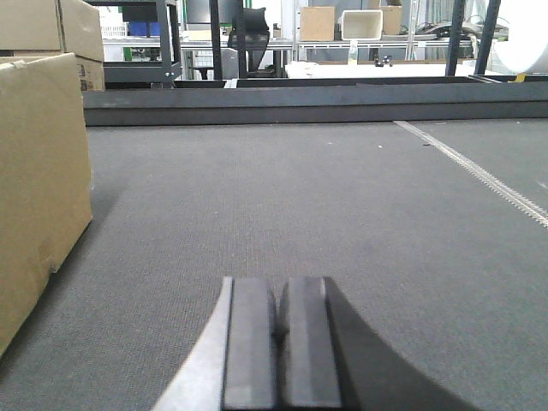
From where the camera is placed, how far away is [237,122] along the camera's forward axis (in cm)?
95.9

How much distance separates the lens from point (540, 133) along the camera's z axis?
2.875 feet

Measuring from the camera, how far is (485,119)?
991 millimetres

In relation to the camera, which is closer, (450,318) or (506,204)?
(450,318)

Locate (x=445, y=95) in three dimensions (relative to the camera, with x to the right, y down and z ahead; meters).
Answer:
(0.403, -0.223, 0.993)

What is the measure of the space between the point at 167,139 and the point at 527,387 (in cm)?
72.0

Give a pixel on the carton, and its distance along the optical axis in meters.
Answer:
[38,188], 0.355 meters

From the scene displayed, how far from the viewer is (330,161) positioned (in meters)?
0.72

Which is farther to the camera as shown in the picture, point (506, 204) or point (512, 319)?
point (506, 204)

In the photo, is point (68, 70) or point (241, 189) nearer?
point (68, 70)

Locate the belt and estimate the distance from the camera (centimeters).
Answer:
(343, 197), 57.3 centimeters

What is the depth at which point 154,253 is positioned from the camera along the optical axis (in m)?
0.44

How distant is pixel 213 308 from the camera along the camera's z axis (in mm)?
353

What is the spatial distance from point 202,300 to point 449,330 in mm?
200

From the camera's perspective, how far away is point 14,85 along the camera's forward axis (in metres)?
0.32

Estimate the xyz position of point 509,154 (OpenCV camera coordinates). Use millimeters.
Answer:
(416, -64, 748)

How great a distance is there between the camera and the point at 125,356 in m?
0.30

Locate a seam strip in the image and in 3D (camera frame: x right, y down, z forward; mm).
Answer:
(479, 176), at (312, -21, 643)

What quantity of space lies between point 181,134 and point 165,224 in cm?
41.4
